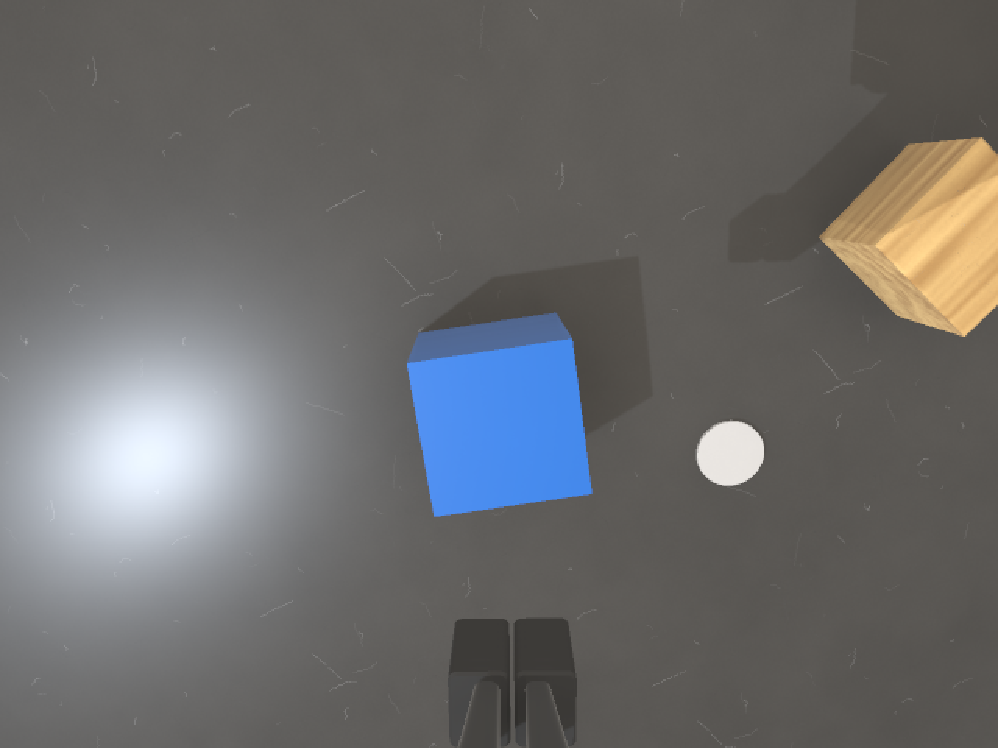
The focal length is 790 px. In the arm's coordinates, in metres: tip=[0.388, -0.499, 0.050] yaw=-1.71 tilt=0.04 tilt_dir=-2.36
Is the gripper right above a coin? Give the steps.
Coin: at (730, 452)
Spot straight below the gripper: (497, 458)
Gap right in the picture: about 0.088 m
Gap up in the picture: about -0.017 m
Picture right, in the arm's axes = (cos(yaw), sin(yaw)) = (cos(-1.71), sin(-1.71)) = (-0.139, -0.990)
Picture up, in the arm's axes = (-sin(yaw), cos(yaw)) = (0.990, -0.139)
Move = gap right * picture right + gap up * picture up = 0.088 * (-0.139, -0.990) + (-0.017) * (0.990, -0.139) = (-0.029, -0.085) m
Target = tip + move = (0.388, -0.499) + (-0.029, -0.085) = (0.359, -0.584) m
Length of the move = sqrt((-0.029)^2 + (-0.085)^2) = 0.090 m
Lined up (within 0.02 m)? 0.090 >= 0.02, so no
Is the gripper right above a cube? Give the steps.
Cube: at (499, 415)
Spot straight below the gripper: (497, 458)
Gap right in the picture: about 0.001 m
Gap up in the picture: about 0.013 m
Picture right, in the arm's axes = (cos(yaw), sin(yaw)) = (cos(-1.71), sin(-1.71)) = (-0.139, -0.990)
Picture up, in the arm's axes = (-sin(yaw), cos(yaw)) = (0.990, -0.139)
Move = gap right * picture right + gap up * picture up = 0.001 * (-0.139, -0.990) + 0.013 * (0.990, -0.139) = (0.013, -0.003) m
Target = tip + move = (0.388, -0.499) + (0.013, -0.003) = (0.401, -0.502) m
Length of the move = sqrt(0.013^2 + (-0.003)^2) = 0.013 m
Lined up (within 0.02 m)? 0.013 < 0.02, so yes
